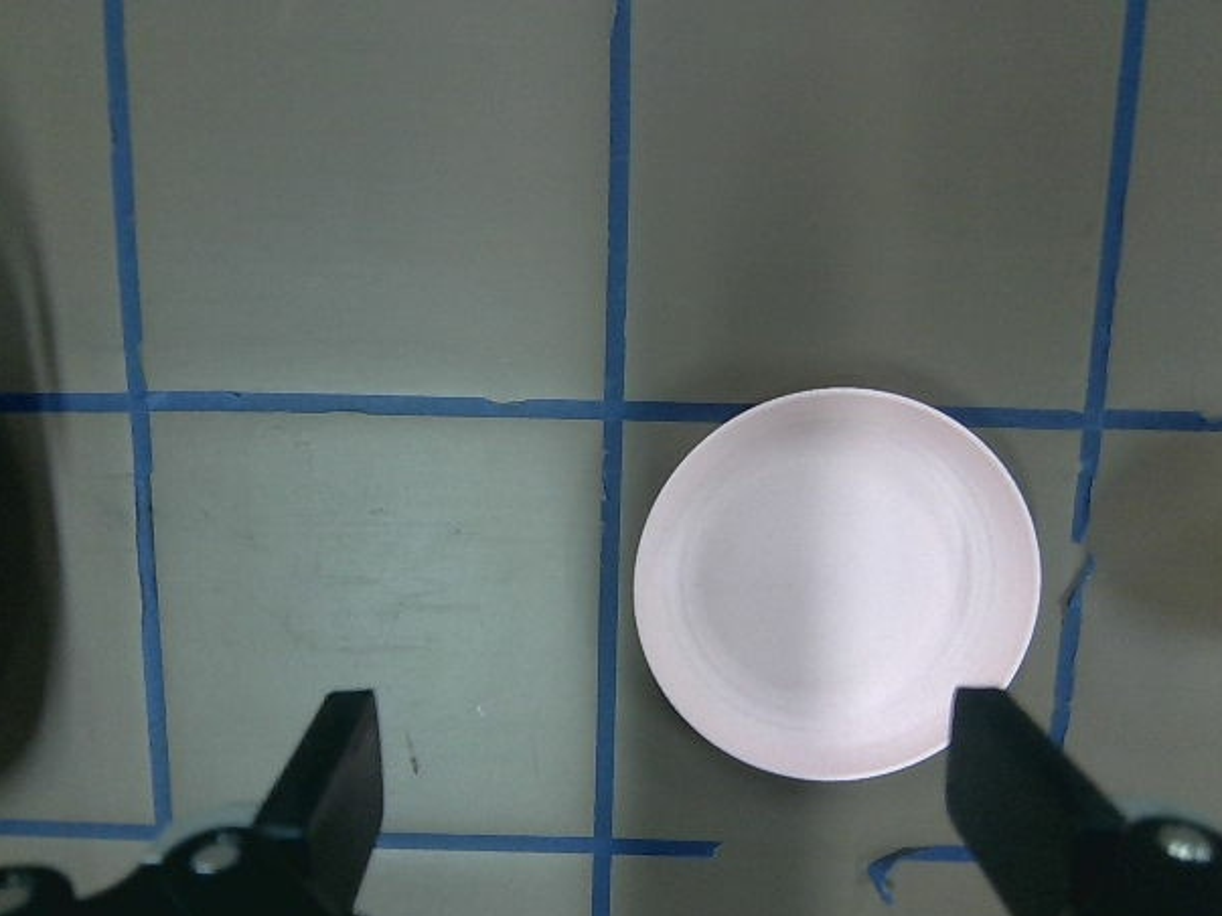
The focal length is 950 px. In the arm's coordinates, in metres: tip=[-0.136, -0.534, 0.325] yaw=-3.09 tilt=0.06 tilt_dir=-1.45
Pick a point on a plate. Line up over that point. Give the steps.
Plate: pixel (837, 584)
Spot straight below the gripper: (634, 465)
Gap right in the picture ≈ 0.102 m
Gap up in the picture ≈ -0.063 m
Picture right, in the arm's axes = (cos(yaw), sin(yaw)) = (cos(-3.09), sin(-3.09)) = (-0.999, -0.052)
Picture up, in the arm's axes = (-sin(yaw), cos(yaw)) = (0.052, -0.999)
Move = gap right * picture right + gap up * picture up = 0.102 * (-0.999, -0.052) + (-0.063) * (0.052, -0.999) = (-0.105, 0.058) m
New position = tip + move = (-0.136, -0.534) + (-0.105, 0.058) = (-0.241, -0.476) m
Length of the move = sqrt((-0.105)^2 + 0.058^2) = 0.120 m
Lined up to begin with (within 0.02 m)? 0.120 >= 0.02, so no
